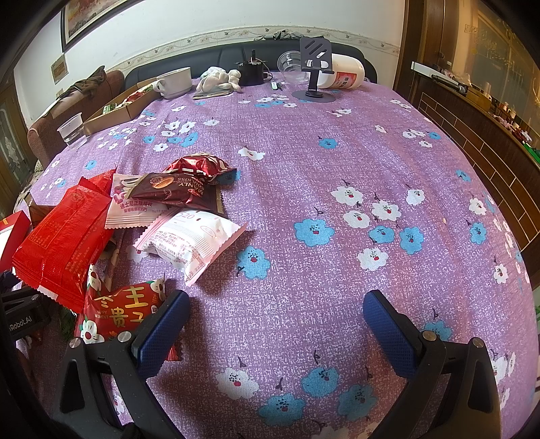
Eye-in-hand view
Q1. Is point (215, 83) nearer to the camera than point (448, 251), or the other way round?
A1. point (448, 251)

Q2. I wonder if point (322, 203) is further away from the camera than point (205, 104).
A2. no

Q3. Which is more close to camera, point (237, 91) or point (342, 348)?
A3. point (342, 348)

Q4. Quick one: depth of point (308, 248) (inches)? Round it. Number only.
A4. 5

